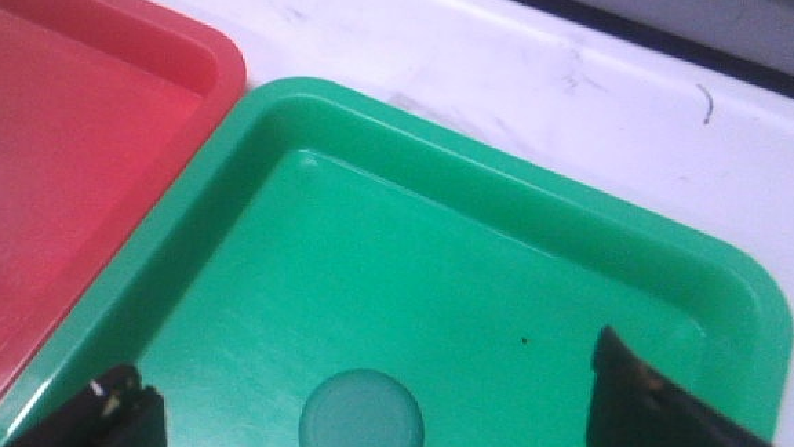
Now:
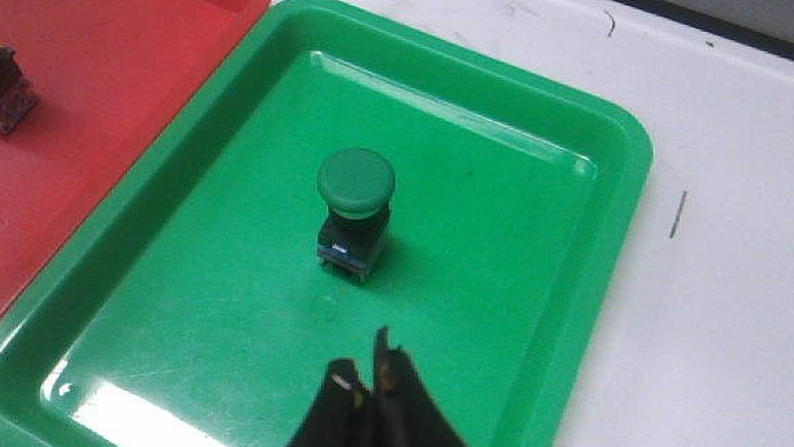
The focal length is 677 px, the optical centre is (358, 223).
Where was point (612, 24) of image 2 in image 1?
[709, 104]
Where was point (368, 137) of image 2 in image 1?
[380, 282]
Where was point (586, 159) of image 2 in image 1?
[691, 321]
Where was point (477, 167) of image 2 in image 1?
[534, 331]
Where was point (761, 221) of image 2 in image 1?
out of view
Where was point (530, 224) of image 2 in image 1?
hidden
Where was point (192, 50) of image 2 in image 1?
[140, 149]
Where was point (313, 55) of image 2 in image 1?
[304, 156]
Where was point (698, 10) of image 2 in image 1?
out of view
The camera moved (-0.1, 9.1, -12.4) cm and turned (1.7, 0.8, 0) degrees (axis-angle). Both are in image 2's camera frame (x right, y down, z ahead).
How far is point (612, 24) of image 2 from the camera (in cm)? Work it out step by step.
Match in image 1: (709, 104)
Lens distortion: small
With the camera's turn undone = (709, 104) rotated by (-1.7, -0.8, 0) degrees = (695, 125)
Shift in y = 125 - 24 = 101 px
Pixels from centre = 125 - 223 = -98 px
Depth = (focal length * move down - pixels from centre * move ahead) / shift = (677 * 9.1 - (-98) * (-12.4)) / 101 = (6160.7 - 1215.2) / 101 = 4945.5 / 101 = 49.0 cm
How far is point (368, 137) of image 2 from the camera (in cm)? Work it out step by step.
Match in image 1: (380, 282)
Lens distortion: small
With the camera's turn undone = (380, 282) rotated by (-1.7, -0.8, 0) degrees = (371, 302)
Shift in y = 302 - 137 = 165 px
Pixels from centre = 302 - 223 = 79 px
Depth = (focal length * move down - pixels from centre * move ahead) / shift = (677 * 9.1 - 79 * (-12.4)) / 165 = (6160.7 - (-979.6)) / 165 = 7140.3 / 165 = 43.3 cm
